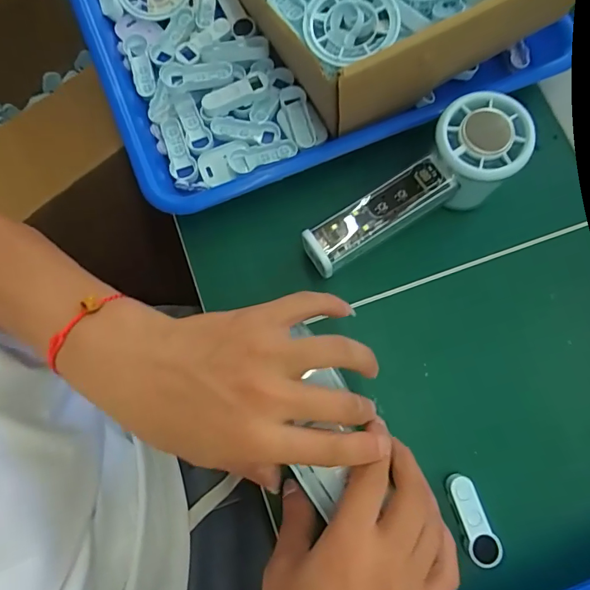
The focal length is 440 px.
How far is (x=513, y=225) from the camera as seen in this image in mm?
309

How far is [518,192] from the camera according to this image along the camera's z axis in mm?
313

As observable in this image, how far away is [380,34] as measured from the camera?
0.261 m

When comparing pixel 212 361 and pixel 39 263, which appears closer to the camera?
pixel 212 361

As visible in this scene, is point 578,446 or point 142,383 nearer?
point 142,383

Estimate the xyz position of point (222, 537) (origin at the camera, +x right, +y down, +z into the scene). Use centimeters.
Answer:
(-5.7, 19.2, 34.7)

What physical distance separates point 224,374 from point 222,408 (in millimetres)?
15

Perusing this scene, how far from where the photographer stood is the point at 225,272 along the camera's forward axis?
1.049 feet

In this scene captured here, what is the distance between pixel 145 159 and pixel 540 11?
27.4cm

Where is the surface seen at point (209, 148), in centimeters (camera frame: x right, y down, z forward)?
(-6.2, -10.6, 31.7)

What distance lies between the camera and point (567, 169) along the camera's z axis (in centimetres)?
31.9

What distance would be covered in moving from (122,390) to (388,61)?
0.747 feet

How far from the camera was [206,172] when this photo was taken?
316 millimetres

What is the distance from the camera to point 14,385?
0.257 metres

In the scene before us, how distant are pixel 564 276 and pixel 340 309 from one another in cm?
17.4

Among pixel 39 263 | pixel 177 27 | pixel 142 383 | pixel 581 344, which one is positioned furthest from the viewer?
pixel 177 27

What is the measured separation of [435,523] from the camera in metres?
0.227

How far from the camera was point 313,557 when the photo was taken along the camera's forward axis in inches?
8.38

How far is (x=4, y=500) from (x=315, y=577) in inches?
5.81

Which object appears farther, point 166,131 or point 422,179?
point 166,131

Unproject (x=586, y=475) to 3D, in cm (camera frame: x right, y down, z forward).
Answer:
(18.6, 11.6, 27.9)

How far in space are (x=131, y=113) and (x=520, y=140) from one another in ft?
0.856

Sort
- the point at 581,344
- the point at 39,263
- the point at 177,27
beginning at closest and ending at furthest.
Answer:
the point at 39,263, the point at 581,344, the point at 177,27
